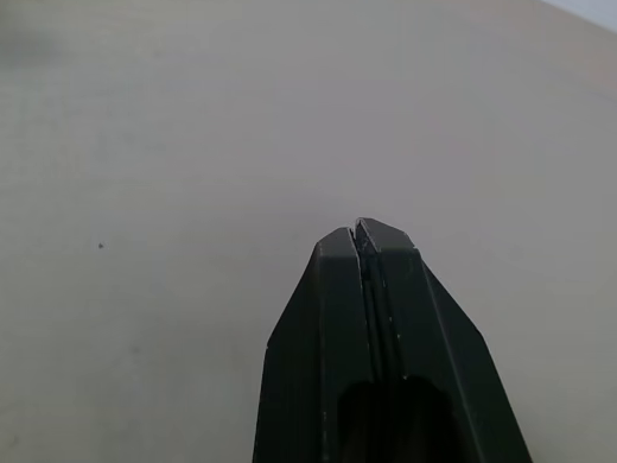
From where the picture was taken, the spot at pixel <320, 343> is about 6.3 cm away.
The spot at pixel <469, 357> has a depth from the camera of 6.3 cm.
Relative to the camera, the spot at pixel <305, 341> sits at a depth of 6.6 cm.
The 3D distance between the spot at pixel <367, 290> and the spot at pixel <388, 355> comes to 1.2 cm.
